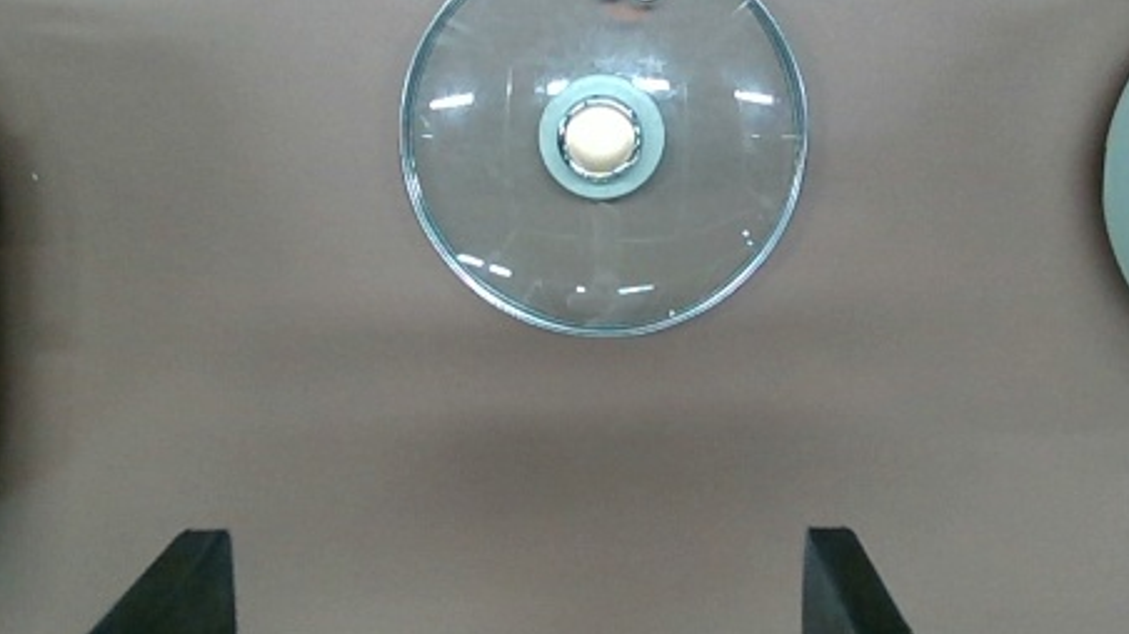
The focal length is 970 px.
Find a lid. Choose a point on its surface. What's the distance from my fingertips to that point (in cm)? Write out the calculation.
Where the fingertips would meet: at (521, 551), depth ≈ 16.4 cm
Lid: at (605, 106), depth ≈ 53.3 cm
Ahead = object depth - fingertip depth = 53.3 - 16.4 = 36.9 cm
Right of the fingertips ≈ 2.3 cm
Down from the fingertips ≈ -10.6 cm
Straight-line distance = sqrt(ahead^2 + right^2 + down^2) = sqrt(36.9^2 + 2.3^2 + (-10.6)^2) = 38.5 cm
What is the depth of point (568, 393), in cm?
59.0
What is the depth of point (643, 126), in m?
0.543
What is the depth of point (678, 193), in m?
0.576
